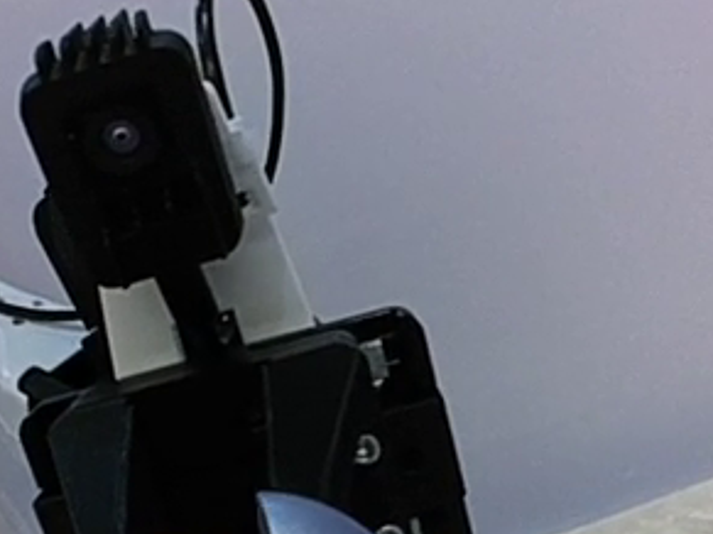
**Question:** From the camera, how far is the spot at pixel (84,461)? Use centimetres. No need to be exact.
**Answer:** ~16 cm

**Question:** Find which of the spot at pixel (84,170) and the spot at pixel (528,157) lies farther from the camera.
**Answer:** the spot at pixel (528,157)

**Question:** How much distance lies between the spot at pixel (483,473) and the spot at pixel (528,157), point to point? Use centimetres. No need to be exact.
**Answer:** ~27 cm

**Question:** Report the depth value at the spot at pixel (493,133). Use centimetres. No need to be exact.
**Answer:** ~62 cm

**Question:** Along the viewing direction, how far away is the spot at pixel (601,454)? Use centimetres. No need to be exact.
**Answer:** ~69 cm

**Question:** What's the depth of the spot at pixel (483,473) in this frame? Use centimetres. No need to be exact.
**Answer:** ~70 cm

